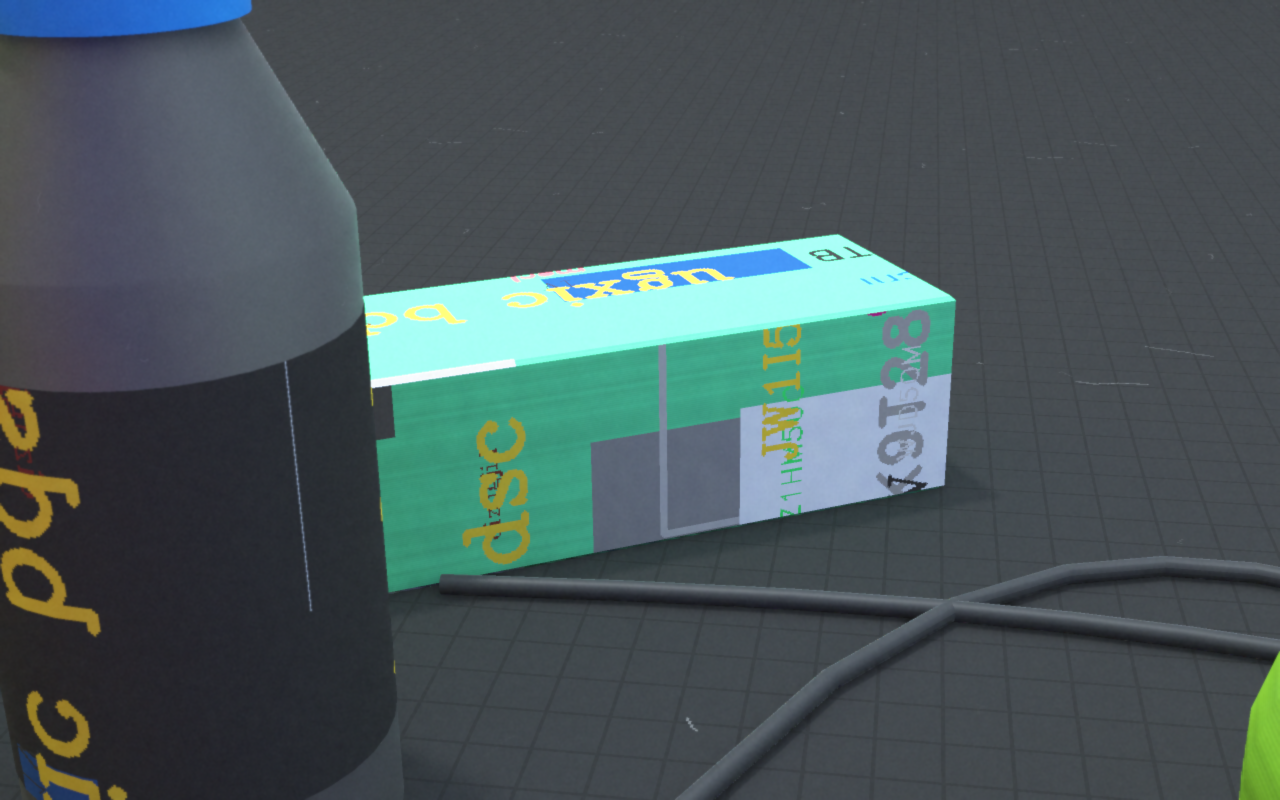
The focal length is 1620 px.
The estimated depth of the point at 771,93 from the camera is 673mm.
The estimated depth of the point at 578,316 from the camera is 294mm.
The estimated depth of the point at 1235,754 from the camera is 233mm.
The estimated depth of the point at 1171,303 from the camera is 418mm.
The estimated depth of the point at 83,180 from the camera is 170mm.
The estimated depth of the point at 426,701 from the camera is 249mm.
The camera is separated from the point at 890,433 by 307mm.
From the point at 1235,754 to the point at 83,180 it is 174mm.
